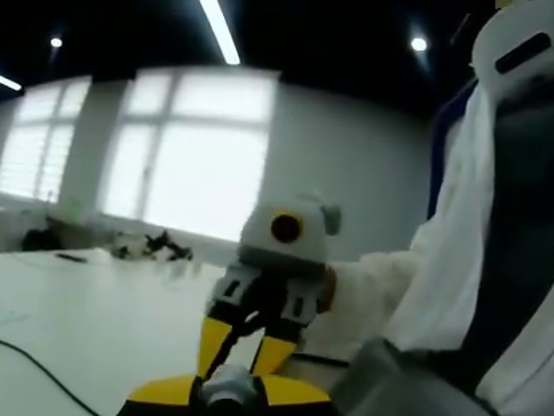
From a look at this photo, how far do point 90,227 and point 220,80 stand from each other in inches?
75.32

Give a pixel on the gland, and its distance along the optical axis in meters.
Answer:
(224,395), 0.079 meters

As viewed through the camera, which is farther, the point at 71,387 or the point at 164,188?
the point at 164,188

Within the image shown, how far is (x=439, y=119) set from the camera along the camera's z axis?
2.300 metres

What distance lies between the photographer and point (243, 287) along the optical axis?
215mm

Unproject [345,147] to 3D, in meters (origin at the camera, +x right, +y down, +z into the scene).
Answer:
(0.641, -0.571, 2.551)

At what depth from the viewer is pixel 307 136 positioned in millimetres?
2559

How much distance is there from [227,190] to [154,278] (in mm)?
1398

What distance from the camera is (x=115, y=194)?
2.507m

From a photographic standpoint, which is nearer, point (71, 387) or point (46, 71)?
point (71, 387)

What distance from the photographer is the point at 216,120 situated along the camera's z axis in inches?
102.04

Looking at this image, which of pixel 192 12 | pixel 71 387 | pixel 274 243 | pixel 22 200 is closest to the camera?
pixel 274 243

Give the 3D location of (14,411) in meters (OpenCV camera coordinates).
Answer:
(-0.335, 0.258, 0.169)

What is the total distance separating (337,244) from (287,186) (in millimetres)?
673

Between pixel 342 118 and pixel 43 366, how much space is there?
9.012 feet

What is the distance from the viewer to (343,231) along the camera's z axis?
246.9cm

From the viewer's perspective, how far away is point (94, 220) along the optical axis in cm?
232.0

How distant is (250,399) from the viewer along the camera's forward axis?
8.1 cm
